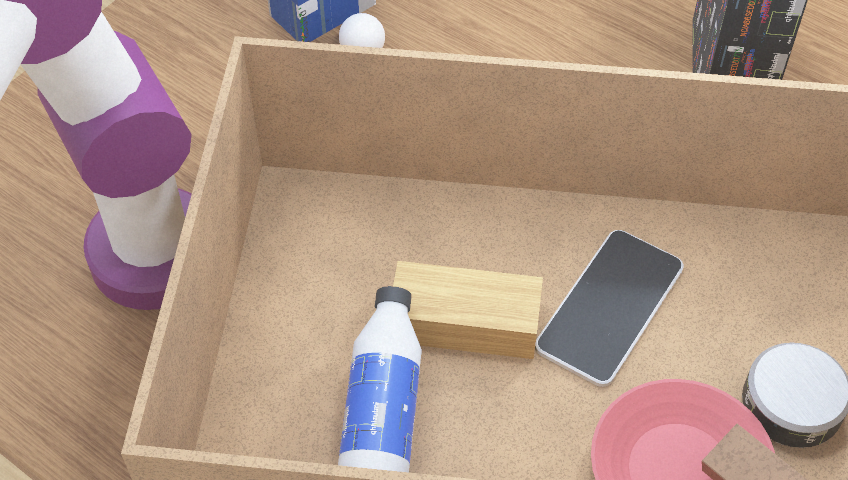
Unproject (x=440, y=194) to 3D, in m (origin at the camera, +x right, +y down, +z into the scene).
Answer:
(0.016, -0.043, 1.237)

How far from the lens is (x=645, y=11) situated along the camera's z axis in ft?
4.538

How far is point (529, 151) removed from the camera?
1196mm

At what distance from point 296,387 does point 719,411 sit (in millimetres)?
357

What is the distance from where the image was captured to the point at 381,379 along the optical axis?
1038 millimetres

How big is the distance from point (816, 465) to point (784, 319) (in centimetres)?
14.2

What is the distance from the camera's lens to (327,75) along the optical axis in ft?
3.752

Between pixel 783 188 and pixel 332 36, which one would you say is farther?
pixel 332 36

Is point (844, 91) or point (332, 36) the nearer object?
point (844, 91)

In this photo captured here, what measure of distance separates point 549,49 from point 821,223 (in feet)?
1.084

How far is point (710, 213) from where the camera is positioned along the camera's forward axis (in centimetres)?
122.3

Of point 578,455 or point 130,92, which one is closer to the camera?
point 130,92

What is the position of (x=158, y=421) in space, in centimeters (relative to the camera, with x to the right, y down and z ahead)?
(-19.5, 13.3, 95.7)

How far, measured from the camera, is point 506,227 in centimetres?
121.5

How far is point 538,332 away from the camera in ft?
3.766

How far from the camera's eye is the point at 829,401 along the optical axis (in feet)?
3.502

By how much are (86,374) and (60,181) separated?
0.220 meters
